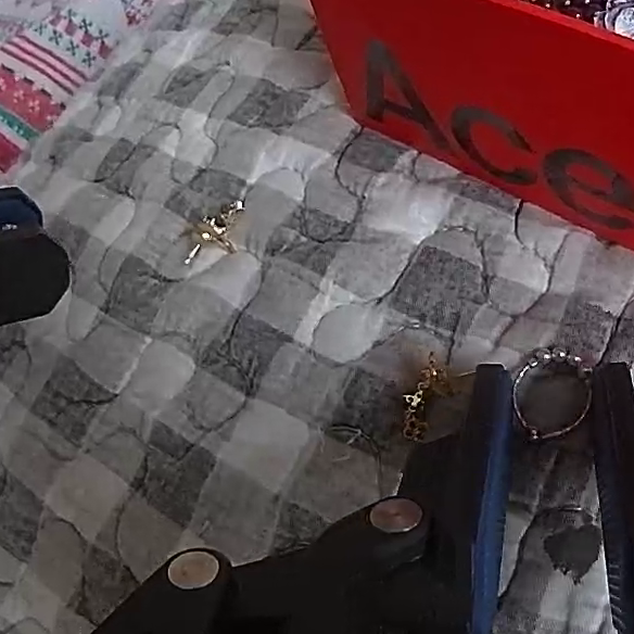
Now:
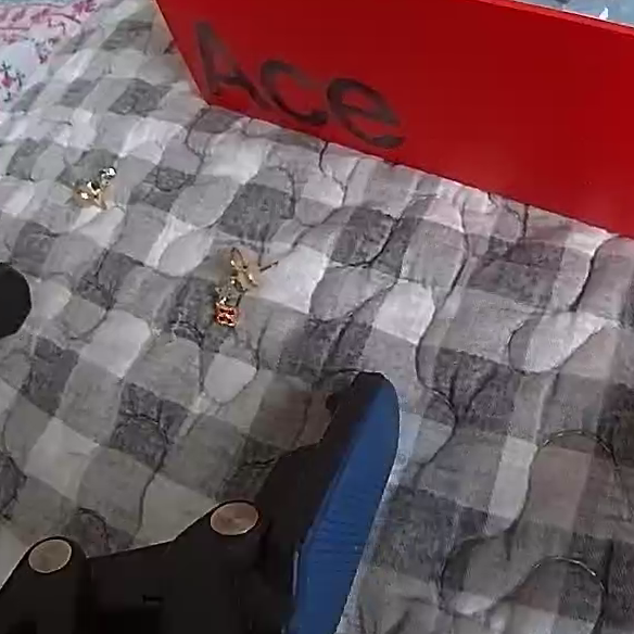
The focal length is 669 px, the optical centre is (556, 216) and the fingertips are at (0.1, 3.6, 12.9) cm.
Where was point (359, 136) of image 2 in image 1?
[576, 209]
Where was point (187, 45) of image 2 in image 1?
[347, 60]
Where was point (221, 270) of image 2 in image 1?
[405, 367]
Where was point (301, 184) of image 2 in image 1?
[494, 256]
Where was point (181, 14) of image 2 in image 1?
[346, 24]
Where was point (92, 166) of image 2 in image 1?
[213, 194]
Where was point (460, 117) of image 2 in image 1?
out of view
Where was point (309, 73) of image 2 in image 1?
[523, 132]
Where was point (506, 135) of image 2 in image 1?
out of view
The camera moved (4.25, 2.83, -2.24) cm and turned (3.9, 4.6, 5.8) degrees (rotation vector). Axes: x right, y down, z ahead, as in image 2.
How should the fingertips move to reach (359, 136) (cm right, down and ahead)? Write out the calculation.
Same point in image 1: (576, 209)
Lens distortion: small
With the camera's turn undone = (576, 209) rotated by (-3.9, -4.6, -5.8) degrees = (524, 255)
Shift in x = 524 - 359 = 165 px
Pixels from centre = 524 - 556 = -32 px
Depth = (focal length * move right - pixels from centre * move ahead) / shift = (669 * 4.25 - (-32) * (-2.24)) / 165 = (2843.25 - 71.68) / 165 = 2771.57 / 165 = 16.8 cm
Right of the camera: about -5.1 cm
Down from the camera: about -2.1 cm
From the fingertips = (right, down, depth) - fingertips = (-5.1, -2.1, 16.8) - (0.1, 3.6, 12.9) = (-5.2, -5.7, 3.9) cm
Between the fingers? no
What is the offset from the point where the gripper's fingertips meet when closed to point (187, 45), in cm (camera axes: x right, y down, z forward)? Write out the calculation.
Same point in image 1: (347, 60)
Lens distortion: too large to triangulate
Depth: about 16.4 cm
Right of the camera: about -10.5 cm
Down from the camera: about -4.9 cm
From the fingertips = (right, down, depth) - fingertips = (-10.5, -4.9, 16.4) - (0.1, 3.6, 12.9) = (-10.6, -8.5, 3.5) cm
Between the fingers? no
